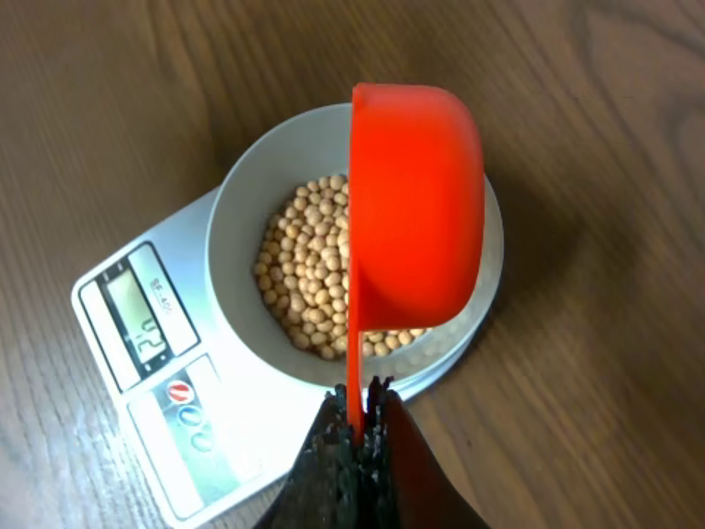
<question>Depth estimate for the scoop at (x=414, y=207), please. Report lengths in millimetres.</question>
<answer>90 millimetres.</answer>
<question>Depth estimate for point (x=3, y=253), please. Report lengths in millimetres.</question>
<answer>300 millimetres.</answer>
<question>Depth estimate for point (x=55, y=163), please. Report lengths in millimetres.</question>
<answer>310 millimetres.</answer>
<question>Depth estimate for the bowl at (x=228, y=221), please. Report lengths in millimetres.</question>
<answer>206 millimetres.</answer>
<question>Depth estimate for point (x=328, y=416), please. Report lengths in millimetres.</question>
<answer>83 millimetres.</answer>
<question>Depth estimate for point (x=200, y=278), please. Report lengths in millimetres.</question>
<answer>257 millimetres.</answer>
